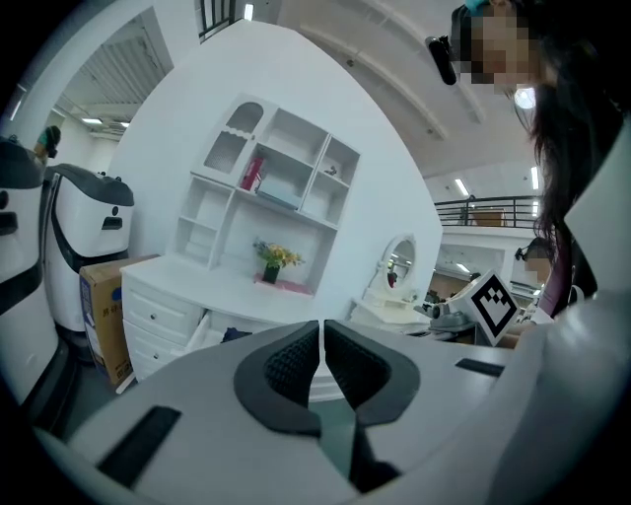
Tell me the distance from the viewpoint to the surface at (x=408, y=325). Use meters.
approx. 1.129 meters
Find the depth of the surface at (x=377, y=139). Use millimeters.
approx. 1322 millimeters
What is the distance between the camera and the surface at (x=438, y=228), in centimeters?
approx. 191.3 centimeters
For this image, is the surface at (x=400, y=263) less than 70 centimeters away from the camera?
no
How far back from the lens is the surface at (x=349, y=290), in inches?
approx. 55.1 inches
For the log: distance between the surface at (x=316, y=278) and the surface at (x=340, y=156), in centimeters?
approx. 99.7 centimeters
